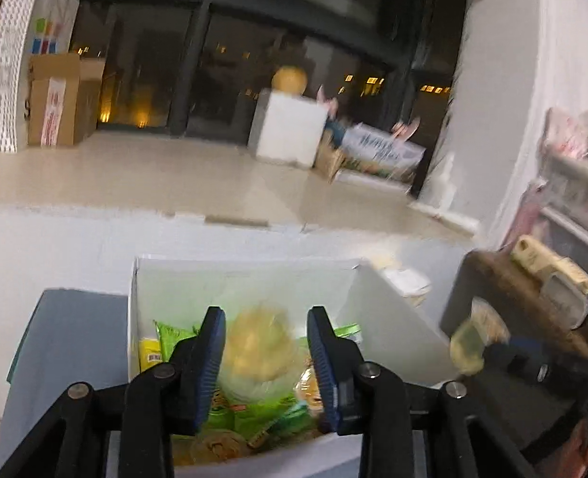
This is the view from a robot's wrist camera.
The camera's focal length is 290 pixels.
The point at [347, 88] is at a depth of 0.909 m.
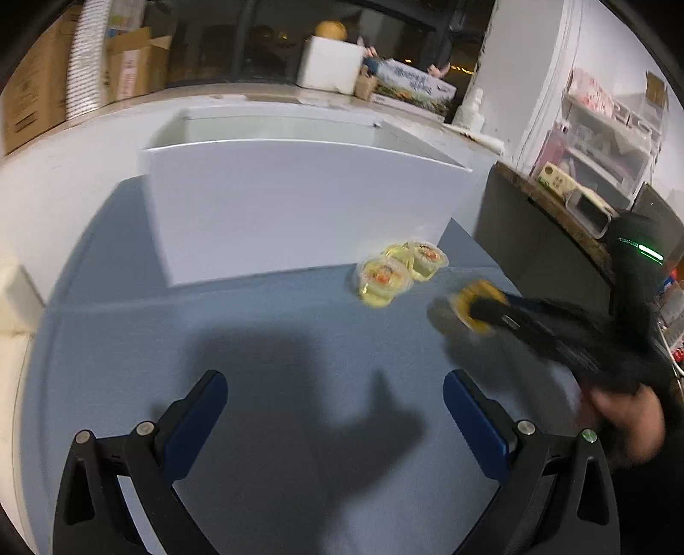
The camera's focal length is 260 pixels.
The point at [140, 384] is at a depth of 0.132 m.
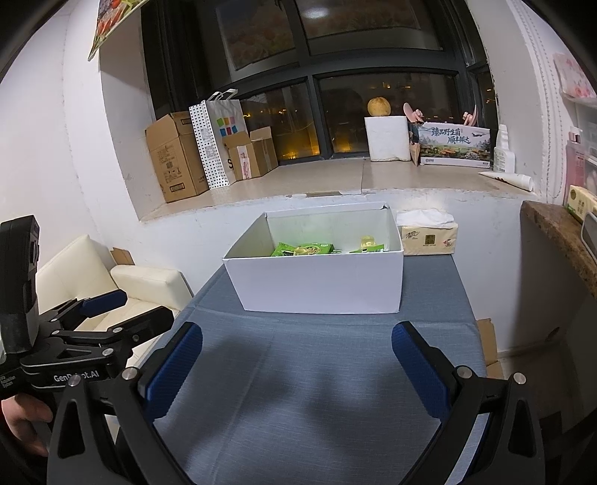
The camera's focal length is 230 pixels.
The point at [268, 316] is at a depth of 0.405 m.
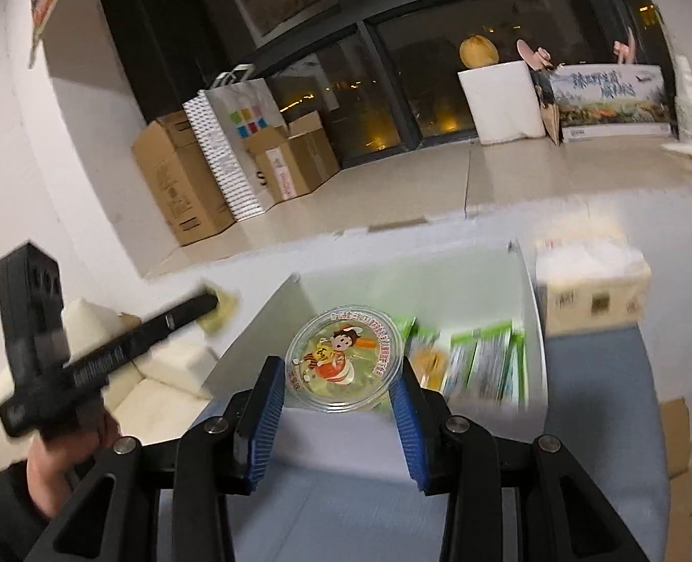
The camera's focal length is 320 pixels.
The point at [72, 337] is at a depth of 0.893 m.
